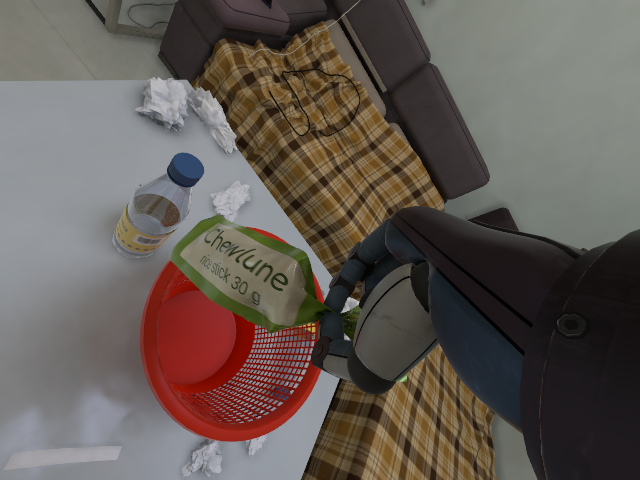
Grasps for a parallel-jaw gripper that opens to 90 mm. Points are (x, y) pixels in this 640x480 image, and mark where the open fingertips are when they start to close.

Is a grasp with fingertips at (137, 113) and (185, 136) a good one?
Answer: No

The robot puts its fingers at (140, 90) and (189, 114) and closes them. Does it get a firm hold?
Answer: Yes

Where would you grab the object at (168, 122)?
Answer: [[140, 89], [190, 112]]

